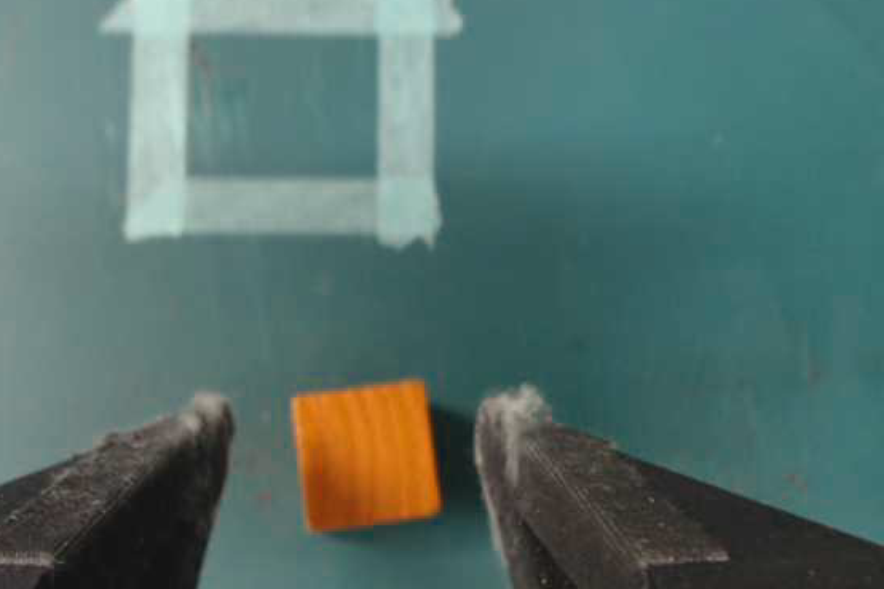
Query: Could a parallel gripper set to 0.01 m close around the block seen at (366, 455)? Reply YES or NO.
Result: NO
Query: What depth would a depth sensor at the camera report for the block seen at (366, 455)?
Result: 0.185 m
